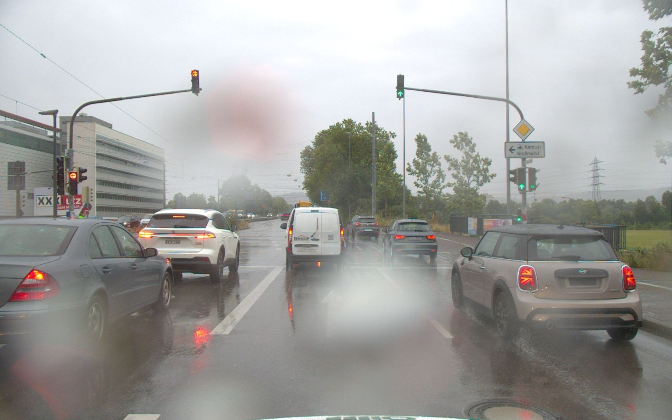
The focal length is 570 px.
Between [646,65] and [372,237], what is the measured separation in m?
21.4

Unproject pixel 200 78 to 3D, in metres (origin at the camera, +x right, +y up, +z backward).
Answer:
(-5.26, 4.54, -21.02)

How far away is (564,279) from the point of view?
646cm

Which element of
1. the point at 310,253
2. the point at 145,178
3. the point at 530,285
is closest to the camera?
the point at 530,285

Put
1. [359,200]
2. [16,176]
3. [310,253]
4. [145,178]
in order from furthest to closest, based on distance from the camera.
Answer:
[359,200], [16,176], [310,253], [145,178]

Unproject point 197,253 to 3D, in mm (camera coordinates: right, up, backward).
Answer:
(-3162, -977, -12435)

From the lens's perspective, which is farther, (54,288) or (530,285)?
(530,285)

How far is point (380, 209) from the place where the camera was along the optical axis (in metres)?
71.3

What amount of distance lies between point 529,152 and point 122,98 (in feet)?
50.8

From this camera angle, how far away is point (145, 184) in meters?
12.3

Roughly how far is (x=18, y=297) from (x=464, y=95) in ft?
61.5

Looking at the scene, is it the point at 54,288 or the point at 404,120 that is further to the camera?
the point at 404,120

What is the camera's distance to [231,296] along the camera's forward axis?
1436cm

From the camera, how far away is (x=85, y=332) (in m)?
5.55

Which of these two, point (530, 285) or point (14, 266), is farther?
point (530, 285)

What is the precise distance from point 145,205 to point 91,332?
699 centimetres

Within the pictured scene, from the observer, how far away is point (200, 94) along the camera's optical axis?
21098 mm

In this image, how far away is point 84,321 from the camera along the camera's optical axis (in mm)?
5415

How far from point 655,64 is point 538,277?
11.9 metres

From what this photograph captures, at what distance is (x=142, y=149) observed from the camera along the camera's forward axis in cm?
1255

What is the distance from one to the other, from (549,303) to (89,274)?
16.8 ft

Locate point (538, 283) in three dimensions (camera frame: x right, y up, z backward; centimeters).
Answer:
(235, -88, -676)

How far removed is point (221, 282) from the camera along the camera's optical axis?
12910 millimetres
